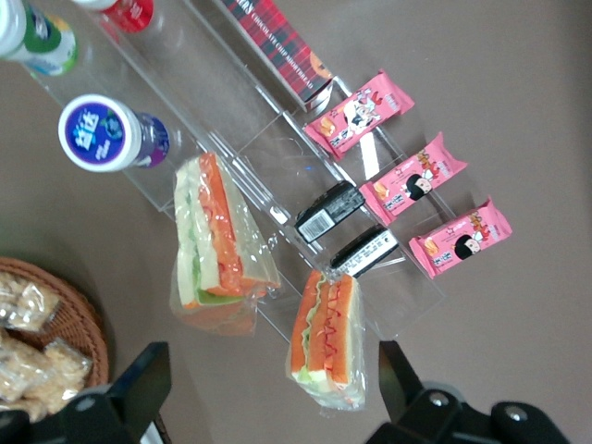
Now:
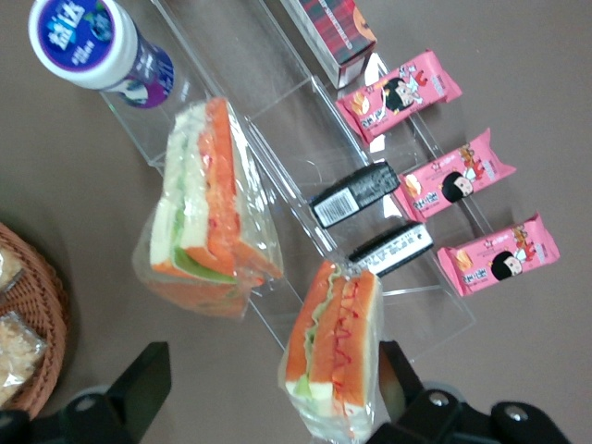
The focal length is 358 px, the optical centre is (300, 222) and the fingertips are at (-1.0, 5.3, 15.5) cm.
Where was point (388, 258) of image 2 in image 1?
[363, 260]
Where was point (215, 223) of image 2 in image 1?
[223, 266]
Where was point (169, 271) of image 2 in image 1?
[196, 307]
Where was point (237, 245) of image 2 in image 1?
[242, 280]
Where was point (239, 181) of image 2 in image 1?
[236, 227]
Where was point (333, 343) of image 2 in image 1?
[323, 338]
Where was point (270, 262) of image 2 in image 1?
[269, 281]
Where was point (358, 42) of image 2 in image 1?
[317, 81]
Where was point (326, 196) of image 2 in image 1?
[306, 218]
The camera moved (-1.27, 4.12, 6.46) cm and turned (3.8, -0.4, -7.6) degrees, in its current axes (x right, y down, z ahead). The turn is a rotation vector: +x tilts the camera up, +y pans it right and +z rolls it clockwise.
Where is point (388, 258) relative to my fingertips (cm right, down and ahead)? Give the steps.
In image 1: (363, 260)
Lens distortion: small
Corrected for the turn = (363, 260) rotated by (-3.8, 0.4, 7.6) degrees = (359, 293)
Parallax in y = 293 - 258 = 35 px
Pixels from centre = 293 - 222 = 71 px
Depth = (focal length · move down - pixels from centre · move ahead) / parallax = (358 · 4.12 - 71 · 6.46) / 35 = (1474.96 - 458.66) / 35 = 1016.3 / 35 = 29.0 cm
Right of the camera = (x - centre x) · depth / focal length = (388 - 300) · 29.0 / 358 = 7.1 cm
Down from the camera = (y - centre y) · depth / focal length = (258 - 222) · 29.0 / 358 = 2.9 cm
From the fingertips = (right, down, depth) - fingertips = (7.1, 2.9, 29.0) - (-1.0, 5.3, 15.5) = (8.1, -2.4, 13.5) cm
Between the fingers? no
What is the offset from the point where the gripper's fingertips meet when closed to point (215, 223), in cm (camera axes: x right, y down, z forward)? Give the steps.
In image 1: (223, 266)
Lens distortion: small
Corrected for the turn = (223, 266) rotated by (-3.8, 0.4, 7.6) degrees = (218, 280)
Parallax in y = 280 - 223 = 57 px
Pixels from centre = 280 - 222 = 58 px
Depth = (focal length · move down - pixels from centre · move ahead) / parallax = (358 · 4.12 - 58 · 6.46) / 57 = (1474.96 - 374.68) / 57 = 1100.28 / 57 = 19.3 cm
Right of the camera = (x - centre x) · depth / focal length = (215 - 300) · 19.3 / 358 = -4.6 cm
Down from the camera = (y - centre y) · depth / focal length = (223 - 222) · 19.3 / 358 = 0.1 cm
From the fingertips = (right, down, depth) - fingertips = (-4.6, 0.1, 19.3) - (-1.0, 5.3, 15.5) = (-3.6, -5.2, 3.8) cm
Between the fingers? no
